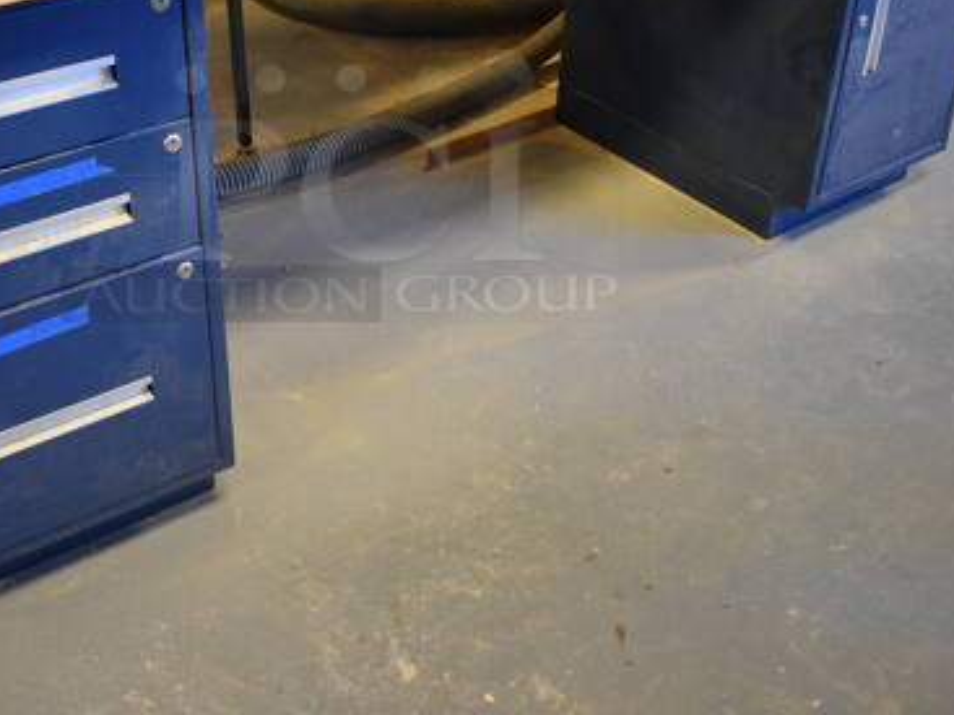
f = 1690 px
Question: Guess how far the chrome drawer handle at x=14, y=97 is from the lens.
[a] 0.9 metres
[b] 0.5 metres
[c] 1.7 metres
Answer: c

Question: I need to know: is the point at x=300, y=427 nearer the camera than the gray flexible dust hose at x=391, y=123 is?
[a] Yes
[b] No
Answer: a

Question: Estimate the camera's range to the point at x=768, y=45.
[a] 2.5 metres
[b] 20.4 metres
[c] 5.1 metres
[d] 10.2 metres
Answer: a

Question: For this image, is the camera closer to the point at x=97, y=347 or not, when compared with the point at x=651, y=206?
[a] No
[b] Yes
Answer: b

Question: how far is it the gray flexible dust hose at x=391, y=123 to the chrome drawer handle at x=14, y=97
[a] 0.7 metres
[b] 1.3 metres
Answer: b

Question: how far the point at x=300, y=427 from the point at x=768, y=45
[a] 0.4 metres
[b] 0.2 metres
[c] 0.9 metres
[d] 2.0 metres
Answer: c

